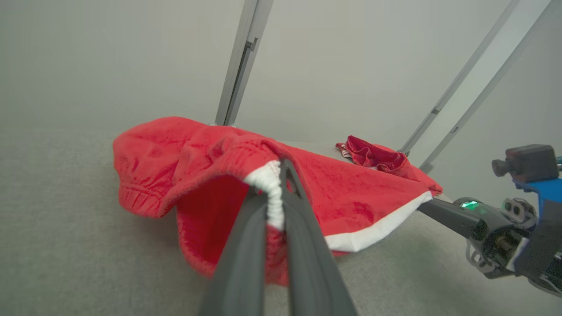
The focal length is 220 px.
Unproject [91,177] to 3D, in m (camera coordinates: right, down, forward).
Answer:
(-0.194, 0.027, 0.217)

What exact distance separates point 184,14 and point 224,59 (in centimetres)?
13.2

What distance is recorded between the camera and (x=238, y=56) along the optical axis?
0.577 metres

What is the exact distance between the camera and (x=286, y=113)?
0.771m

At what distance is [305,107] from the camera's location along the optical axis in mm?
787

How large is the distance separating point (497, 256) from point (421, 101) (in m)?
1.050

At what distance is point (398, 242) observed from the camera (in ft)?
0.945

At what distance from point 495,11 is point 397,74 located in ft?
1.770

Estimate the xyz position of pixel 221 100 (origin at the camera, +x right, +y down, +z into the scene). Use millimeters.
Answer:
(-172, -148, 632)

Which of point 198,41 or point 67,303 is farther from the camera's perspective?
point 198,41

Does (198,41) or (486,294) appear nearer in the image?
(486,294)

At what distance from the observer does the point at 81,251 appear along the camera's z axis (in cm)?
15.8

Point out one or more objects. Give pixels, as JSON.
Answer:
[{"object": "red garment", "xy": [188, 158]}]

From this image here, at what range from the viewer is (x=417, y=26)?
0.766 m

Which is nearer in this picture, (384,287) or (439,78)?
(384,287)

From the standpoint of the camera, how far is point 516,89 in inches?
36.69

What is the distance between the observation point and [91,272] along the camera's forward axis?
0.487 feet

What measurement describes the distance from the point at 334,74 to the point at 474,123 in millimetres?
867
